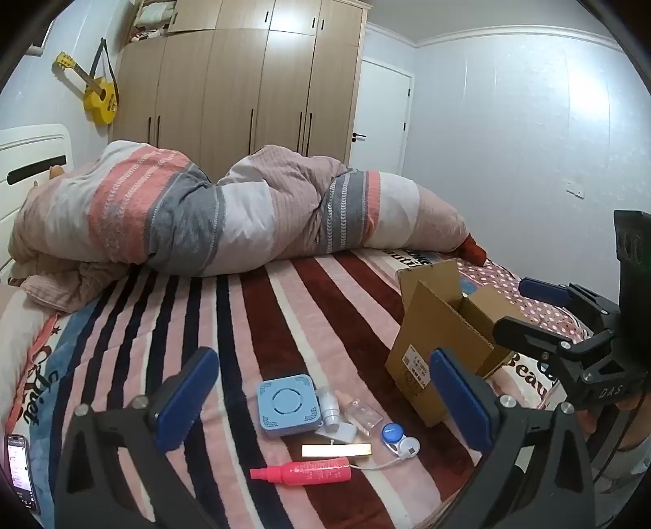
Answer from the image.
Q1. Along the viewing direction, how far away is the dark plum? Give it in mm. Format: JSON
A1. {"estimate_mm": null}

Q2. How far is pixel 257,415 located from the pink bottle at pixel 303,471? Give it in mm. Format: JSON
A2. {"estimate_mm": 111}

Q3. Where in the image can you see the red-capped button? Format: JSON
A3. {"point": null}

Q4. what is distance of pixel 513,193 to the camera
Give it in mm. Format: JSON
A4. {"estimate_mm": 1581}

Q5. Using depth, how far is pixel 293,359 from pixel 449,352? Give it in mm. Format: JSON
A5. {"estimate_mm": 339}

